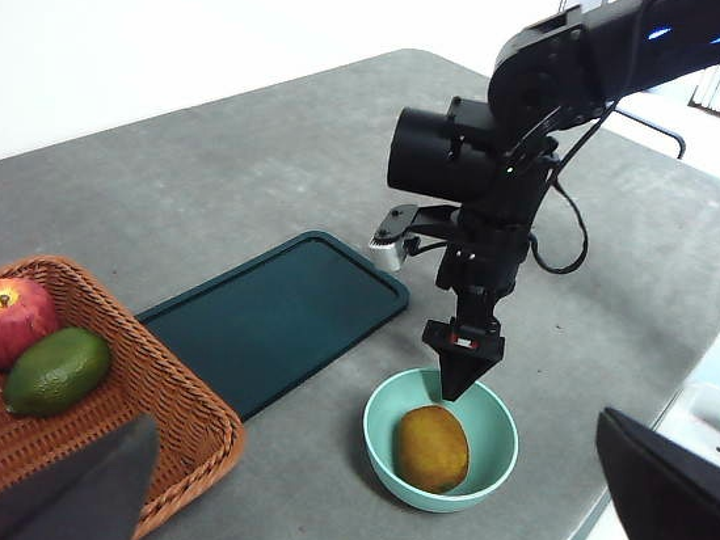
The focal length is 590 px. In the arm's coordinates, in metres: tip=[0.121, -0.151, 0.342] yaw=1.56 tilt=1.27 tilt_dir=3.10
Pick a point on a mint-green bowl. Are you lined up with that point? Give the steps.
Mint-green bowl: pixel (488, 422)
Spot straight below the gripper: below the image
Gap right in the image ~ 0.114 m
Gap up in the image ~ 0.239 m
Image right, in the arm's axes = (cos(yaw), sin(yaw)) = (cos(1.56), sin(1.56)) = (0.011, 1.000)
Image up, in the arm's axes = (-sin(yaw), cos(yaw)) = (-1.000, 0.011)
Move = gap right * image right + gap up * image up = 0.114 * (0.011, 1.000) + 0.239 * (-1.000, 0.011) = (-0.238, 0.117) m
Goal = tip + move = (0.121, -0.151) + (-0.238, 0.117) = (-0.117, -0.034) m
Length of the move = sqrt((-0.238)**2 + 0.117**2) = 0.265 m
Lined up (within 0.02 m)? 0.265 >= 0.02, so no
